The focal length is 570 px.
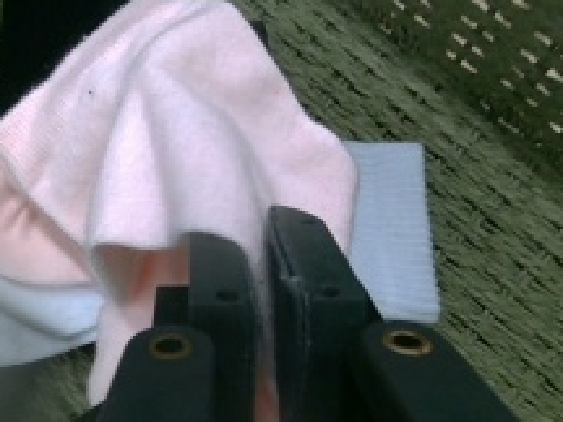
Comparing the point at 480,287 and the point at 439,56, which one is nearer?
the point at 480,287

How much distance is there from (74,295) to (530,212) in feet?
0.565

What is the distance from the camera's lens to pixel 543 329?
0.712 ft

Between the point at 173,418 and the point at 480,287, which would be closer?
the point at 173,418

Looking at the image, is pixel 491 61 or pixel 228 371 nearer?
pixel 228 371

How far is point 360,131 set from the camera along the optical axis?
23.8 cm

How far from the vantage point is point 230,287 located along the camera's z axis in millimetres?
83

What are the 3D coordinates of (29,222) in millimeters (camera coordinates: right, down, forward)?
(-85, 4, 182)

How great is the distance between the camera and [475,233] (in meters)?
0.227

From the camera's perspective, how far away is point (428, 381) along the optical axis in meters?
0.066

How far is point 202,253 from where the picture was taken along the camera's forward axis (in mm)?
94

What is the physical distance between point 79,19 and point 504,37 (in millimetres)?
164

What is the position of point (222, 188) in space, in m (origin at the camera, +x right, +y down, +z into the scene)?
(-0.012, -0.005, 0.116)

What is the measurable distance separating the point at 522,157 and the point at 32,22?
210mm

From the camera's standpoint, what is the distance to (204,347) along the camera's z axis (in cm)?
7.0

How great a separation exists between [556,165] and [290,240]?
0.176 m

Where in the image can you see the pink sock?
(173, 154)

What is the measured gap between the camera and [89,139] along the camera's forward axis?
161 millimetres
